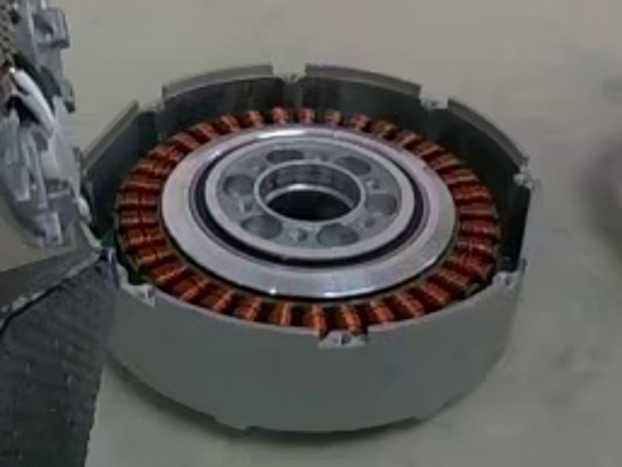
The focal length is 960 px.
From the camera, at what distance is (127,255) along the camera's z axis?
0.512 ft

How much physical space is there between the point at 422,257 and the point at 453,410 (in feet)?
0.08

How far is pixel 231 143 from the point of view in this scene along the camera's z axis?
0.18 metres

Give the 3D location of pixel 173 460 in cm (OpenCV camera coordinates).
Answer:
(-2.1, 3.5, 14.6)

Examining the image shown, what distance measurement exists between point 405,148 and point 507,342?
0.04 meters

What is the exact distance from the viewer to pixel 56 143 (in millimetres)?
145

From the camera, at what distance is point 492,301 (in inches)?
5.78

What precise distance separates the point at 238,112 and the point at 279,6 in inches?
3.72

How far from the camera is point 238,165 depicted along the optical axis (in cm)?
17.1

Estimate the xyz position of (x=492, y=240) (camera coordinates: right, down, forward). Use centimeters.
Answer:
(3.1, 0.1, 16.3)

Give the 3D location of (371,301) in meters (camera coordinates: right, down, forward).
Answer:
(0.010, 0.011, 0.149)

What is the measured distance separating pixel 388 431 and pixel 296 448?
0.049 feet

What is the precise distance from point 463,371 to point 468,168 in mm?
45

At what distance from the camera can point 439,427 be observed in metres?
0.15

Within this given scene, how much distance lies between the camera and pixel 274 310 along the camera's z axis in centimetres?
14.7

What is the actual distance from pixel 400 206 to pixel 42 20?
6.8cm

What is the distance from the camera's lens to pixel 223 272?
0.15 m

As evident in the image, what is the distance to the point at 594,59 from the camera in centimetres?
26.0
